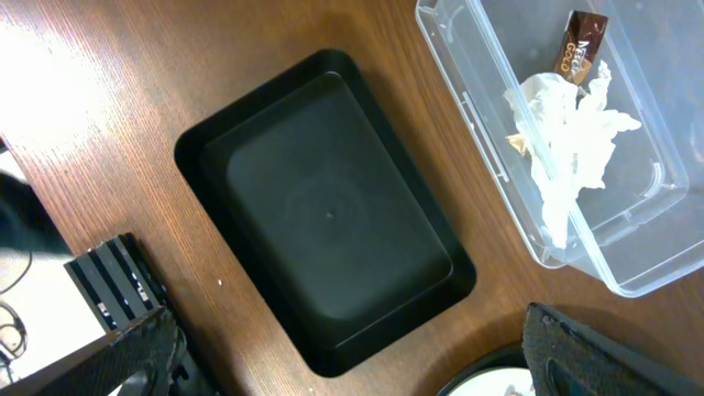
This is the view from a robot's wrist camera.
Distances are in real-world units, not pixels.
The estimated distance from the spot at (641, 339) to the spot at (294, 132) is 45.3cm.
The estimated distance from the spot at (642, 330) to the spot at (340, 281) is 35.1cm.
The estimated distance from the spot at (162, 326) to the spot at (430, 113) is 33.2cm.
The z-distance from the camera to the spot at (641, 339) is 40.3cm.
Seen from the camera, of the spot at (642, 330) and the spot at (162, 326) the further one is the spot at (642, 330).
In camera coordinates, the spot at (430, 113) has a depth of 37.1cm.
